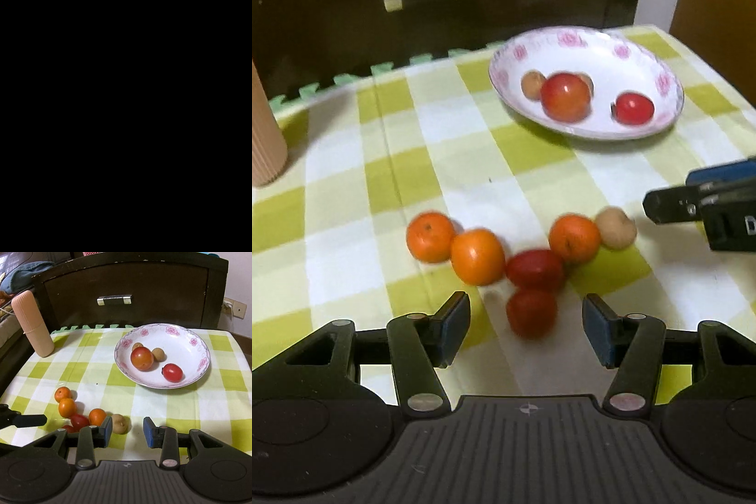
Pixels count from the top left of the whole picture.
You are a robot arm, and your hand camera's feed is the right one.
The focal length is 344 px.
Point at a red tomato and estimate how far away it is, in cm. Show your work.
Location: (532, 312)
Opposite edges: (506, 313), (557, 315)
Size in pixels = sqrt((557 - 506)^2 + (315 - 313)^2) = 51 px
Actual size ≈ 2.9 cm
Distance = focal length * actual size / size in pixels = 344 * 2.9 / 51 = 19.6 cm
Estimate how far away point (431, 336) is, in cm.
10.1
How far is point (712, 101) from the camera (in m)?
0.339
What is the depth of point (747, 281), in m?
0.220
